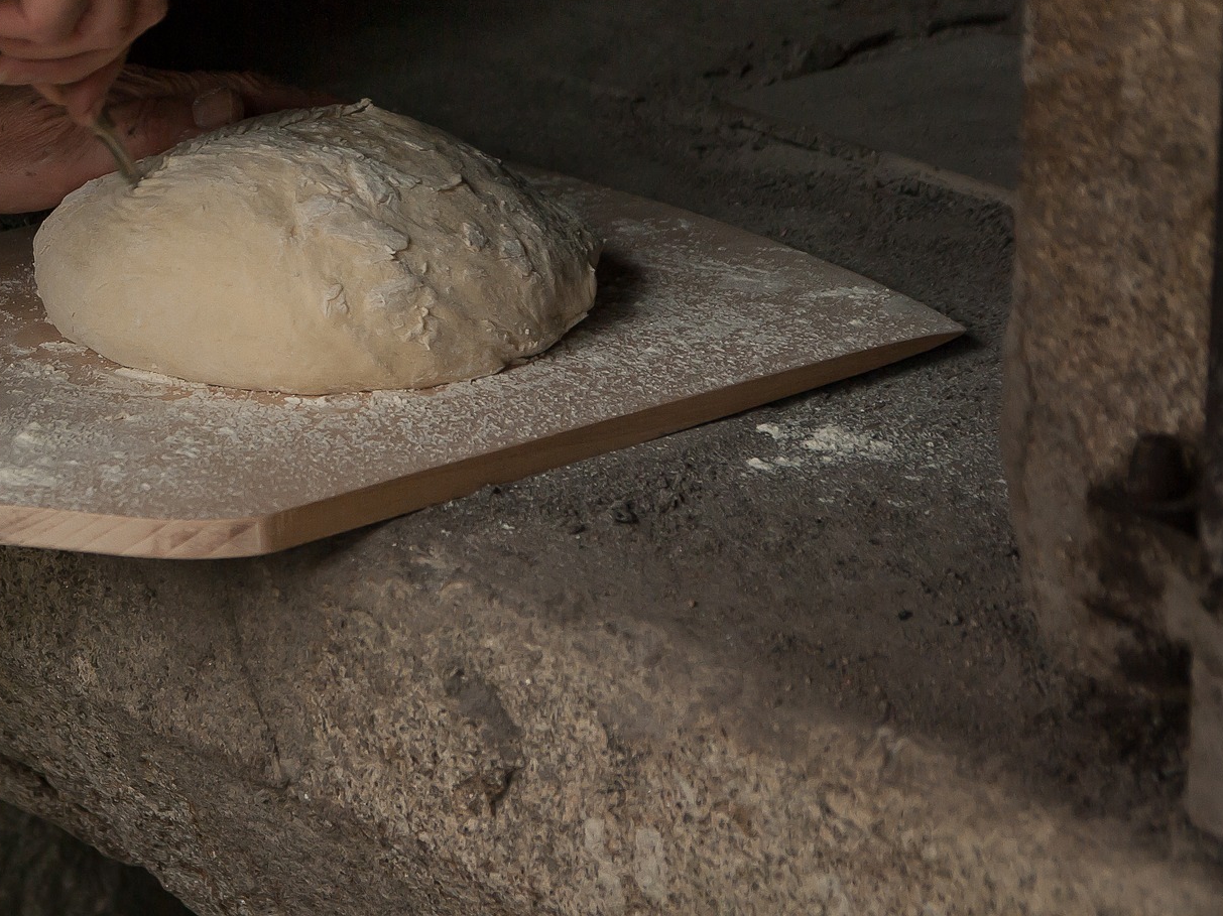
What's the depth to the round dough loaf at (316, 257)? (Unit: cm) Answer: roughly 112.8 cm
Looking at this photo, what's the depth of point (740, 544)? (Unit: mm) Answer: roughly 1019 mm
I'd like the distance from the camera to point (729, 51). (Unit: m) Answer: roughly 1.580 m
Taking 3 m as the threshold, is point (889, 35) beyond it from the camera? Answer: no
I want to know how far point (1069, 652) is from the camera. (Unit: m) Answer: roughly 0.917 m
